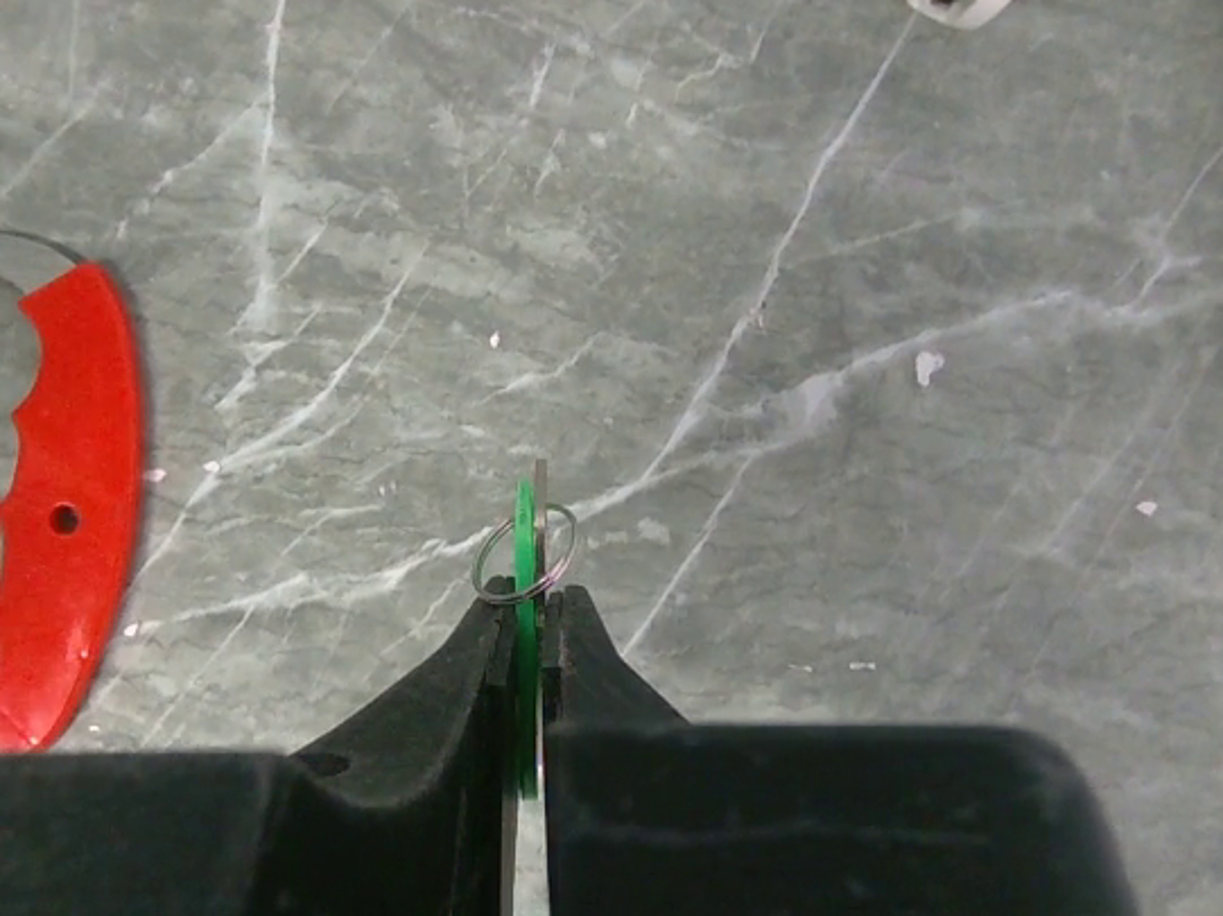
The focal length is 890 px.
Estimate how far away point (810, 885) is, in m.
0.03
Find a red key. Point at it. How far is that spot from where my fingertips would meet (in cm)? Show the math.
Where the fingertips would meet: pixel (559, 594), depth ≈ 14.9 cm
Red key: pixel (53, 503), depth ≈ 20.2 cm
Forward = object depth − fingertip depth = 20.2 − 14.9 = 5.3 cm
Right of the fingertips ≈ -11.7 cm
Down from the fingertips ≈ -1.5 cm
Distance = √(forward² + right² + down²) = √(5.3² + (-11.7)² + (-1.5)²) = 12.9 cm
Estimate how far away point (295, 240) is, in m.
0.21
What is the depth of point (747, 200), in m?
0.23
